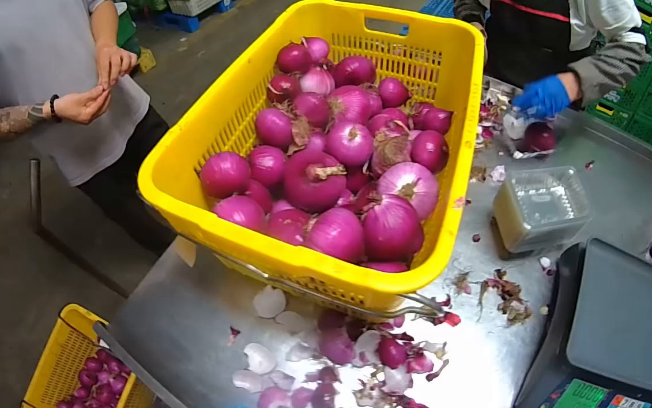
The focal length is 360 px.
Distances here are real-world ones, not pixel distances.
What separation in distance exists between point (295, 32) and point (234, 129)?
268 mm

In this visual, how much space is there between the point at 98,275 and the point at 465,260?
91.5 centimetres

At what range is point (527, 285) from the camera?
624 mm

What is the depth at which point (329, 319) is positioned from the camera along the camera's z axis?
2.027 ft

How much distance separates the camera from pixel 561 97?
2.062ft

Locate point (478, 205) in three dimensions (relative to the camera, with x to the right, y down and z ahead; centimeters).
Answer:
(34.1, 0.8, 73.8)

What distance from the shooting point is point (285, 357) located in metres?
0.577

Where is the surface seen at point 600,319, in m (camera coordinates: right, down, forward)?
(0.472, 0.211, 0.449)

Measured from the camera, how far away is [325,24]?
0.762 m

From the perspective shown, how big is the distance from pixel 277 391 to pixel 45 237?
2.400 feet

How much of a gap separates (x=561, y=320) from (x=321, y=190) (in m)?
0.493

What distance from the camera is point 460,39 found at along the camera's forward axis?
63.1cm

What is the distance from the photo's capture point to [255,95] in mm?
675

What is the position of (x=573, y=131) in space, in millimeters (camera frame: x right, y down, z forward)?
(706, -186, 808)

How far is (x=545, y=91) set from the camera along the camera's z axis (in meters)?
0.638

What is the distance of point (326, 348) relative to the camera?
578mm

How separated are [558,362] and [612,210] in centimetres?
51.0

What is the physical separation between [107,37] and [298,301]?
779 millimetres
